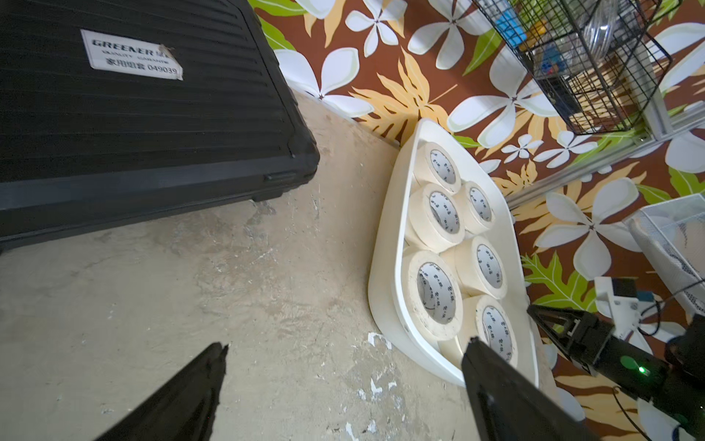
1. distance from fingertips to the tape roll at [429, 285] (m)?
0.329 m
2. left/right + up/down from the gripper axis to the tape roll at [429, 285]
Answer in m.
0.128 m right / 0.182 m down
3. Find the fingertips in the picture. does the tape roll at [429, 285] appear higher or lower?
higher
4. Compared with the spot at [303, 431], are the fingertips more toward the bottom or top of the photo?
top
